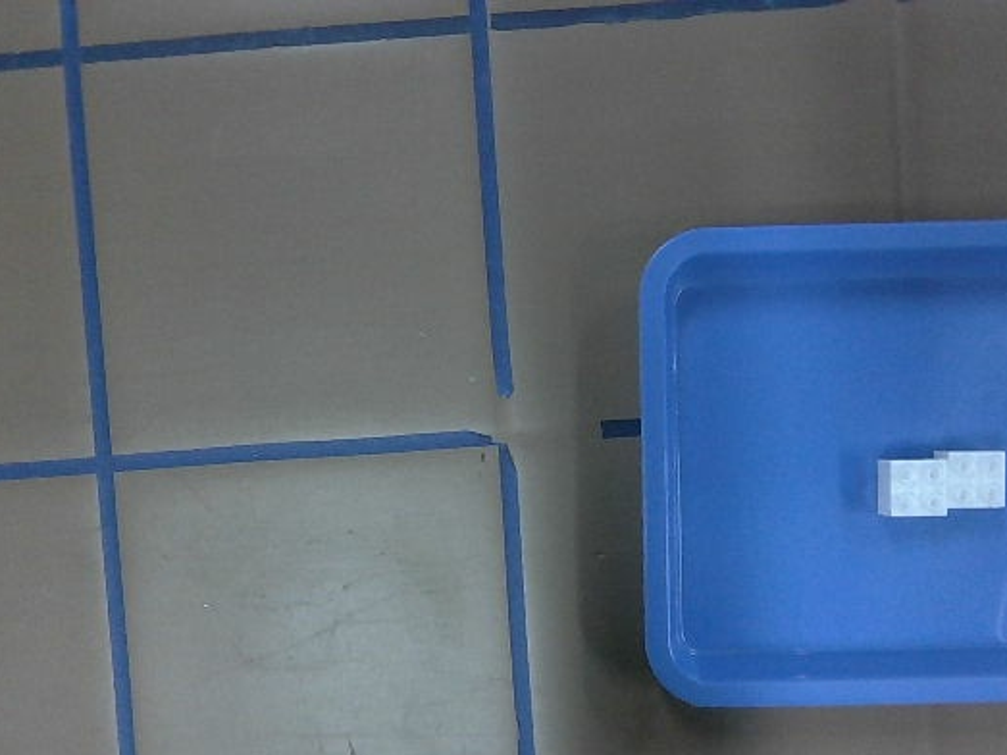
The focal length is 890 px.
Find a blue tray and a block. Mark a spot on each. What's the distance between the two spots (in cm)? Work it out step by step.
Blue tray: at (809, 355), depth ≈ 52.2 cm
Block: at (911, 482), depth ≈ 50.3 cm
Gap across the image ≈ 9.0 cm
Depth gap = 52.2 - 50.3 = 1.9 cm
Total distance = √(gap across the image² + depth gap²) = √(9.0² + 1.9²) = 9.2 cm
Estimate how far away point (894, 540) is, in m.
0.525
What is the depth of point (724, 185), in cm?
52.0
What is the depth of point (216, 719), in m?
0.538
